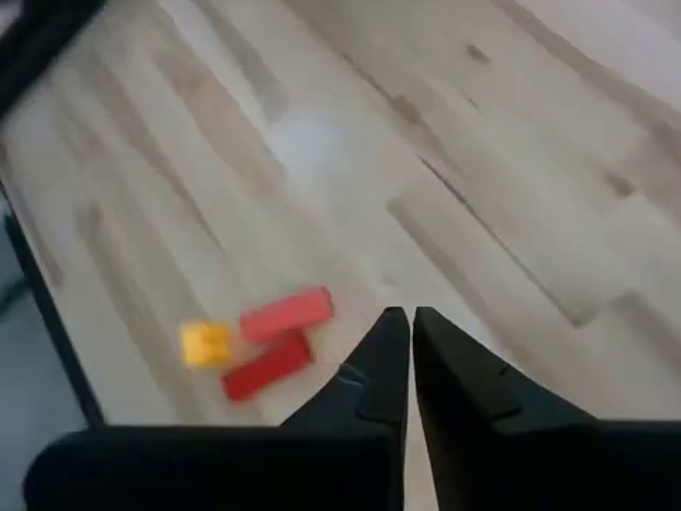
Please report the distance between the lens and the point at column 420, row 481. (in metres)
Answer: 0.312
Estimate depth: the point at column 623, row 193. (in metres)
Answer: 0.289
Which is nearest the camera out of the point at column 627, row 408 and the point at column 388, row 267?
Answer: point at column 627, row 408
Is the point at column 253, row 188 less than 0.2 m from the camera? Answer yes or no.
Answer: No
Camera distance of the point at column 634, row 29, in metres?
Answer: 0.303
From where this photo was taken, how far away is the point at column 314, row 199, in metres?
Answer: 0.381
